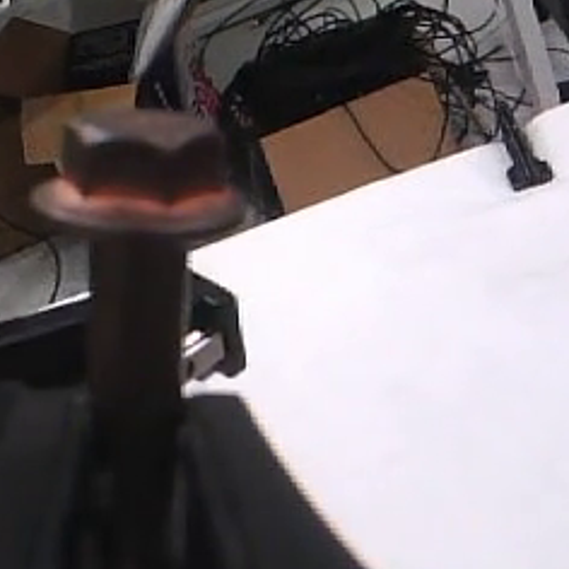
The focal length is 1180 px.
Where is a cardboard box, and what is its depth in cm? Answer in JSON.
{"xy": [384, 133], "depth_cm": 197.1}
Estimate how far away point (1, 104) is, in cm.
232.1
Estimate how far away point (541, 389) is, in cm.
50.3
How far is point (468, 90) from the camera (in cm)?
207.4
